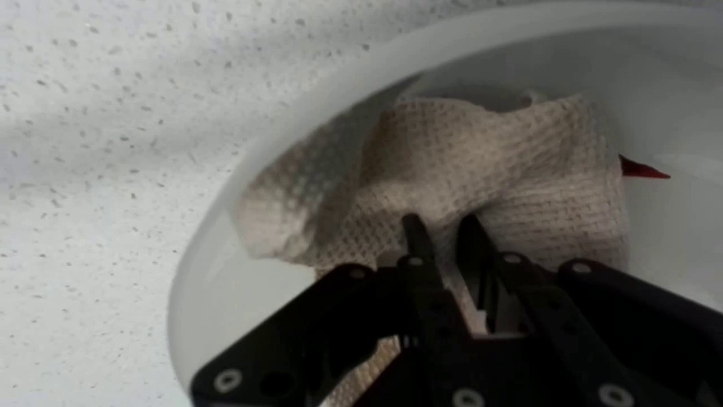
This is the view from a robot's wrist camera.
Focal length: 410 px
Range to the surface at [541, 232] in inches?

6.0 inches

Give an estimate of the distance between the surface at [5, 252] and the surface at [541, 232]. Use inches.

9.4 inches

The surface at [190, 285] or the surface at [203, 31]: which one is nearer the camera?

the surface at [203, 31]

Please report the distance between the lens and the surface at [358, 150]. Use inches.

5.7 inches

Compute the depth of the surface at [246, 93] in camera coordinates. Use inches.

6.1 inches

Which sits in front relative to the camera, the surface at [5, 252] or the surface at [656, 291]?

the surface at [656, 291]

